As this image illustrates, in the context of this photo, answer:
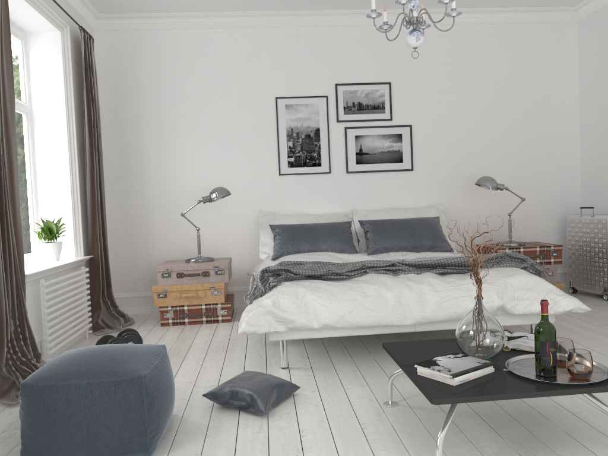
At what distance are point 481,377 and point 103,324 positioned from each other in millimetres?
3581

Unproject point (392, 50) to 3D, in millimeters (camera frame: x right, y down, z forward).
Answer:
(930, -1870, 5554)

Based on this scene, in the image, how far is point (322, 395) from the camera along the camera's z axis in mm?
2874

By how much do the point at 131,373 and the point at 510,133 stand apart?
4.86m

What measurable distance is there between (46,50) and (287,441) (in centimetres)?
390

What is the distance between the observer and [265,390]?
269 centimetres

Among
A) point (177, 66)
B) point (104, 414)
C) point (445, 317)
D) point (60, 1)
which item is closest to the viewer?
point (104, 414)

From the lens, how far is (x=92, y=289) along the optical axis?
184 inches

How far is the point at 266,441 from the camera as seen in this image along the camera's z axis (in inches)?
92.2

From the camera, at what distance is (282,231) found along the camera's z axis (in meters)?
5.01

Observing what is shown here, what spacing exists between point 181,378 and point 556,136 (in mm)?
4695

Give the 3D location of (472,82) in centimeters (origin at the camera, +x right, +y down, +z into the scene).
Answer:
(180, -155, 564)

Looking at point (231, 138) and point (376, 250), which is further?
point (231, 138)

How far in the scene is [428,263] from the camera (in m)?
3.77

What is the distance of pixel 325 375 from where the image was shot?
3.21m

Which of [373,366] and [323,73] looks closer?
[373,366]

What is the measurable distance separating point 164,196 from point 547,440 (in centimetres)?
422

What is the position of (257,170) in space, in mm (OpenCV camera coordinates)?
(-486, -598, 5493)

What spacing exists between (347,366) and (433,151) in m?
3.04

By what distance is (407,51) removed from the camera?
5.57 metres

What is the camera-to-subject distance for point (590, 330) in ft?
13.1

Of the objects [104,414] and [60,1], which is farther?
[60,1]

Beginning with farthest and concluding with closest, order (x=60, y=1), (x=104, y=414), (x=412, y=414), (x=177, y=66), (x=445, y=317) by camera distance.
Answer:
1. (x=177, y=66)
2. (x=60, y=1)
3. (x=445, y=317)
4. (x=412, y=414)
5. (x=104, y=414)
